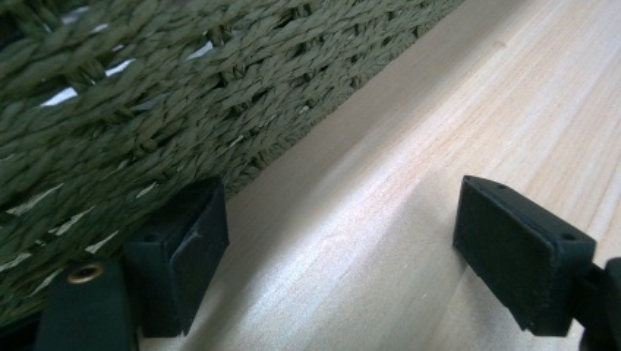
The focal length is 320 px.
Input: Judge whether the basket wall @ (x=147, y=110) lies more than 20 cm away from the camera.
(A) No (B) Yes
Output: A
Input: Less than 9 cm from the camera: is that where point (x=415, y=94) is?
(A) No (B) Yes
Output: A
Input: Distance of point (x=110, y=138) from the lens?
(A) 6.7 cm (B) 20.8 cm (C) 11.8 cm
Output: A
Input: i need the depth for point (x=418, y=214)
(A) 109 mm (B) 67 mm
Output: A
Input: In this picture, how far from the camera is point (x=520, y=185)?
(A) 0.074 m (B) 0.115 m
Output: B
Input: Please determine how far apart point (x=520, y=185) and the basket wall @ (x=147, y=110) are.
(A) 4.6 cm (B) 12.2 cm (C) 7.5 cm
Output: B
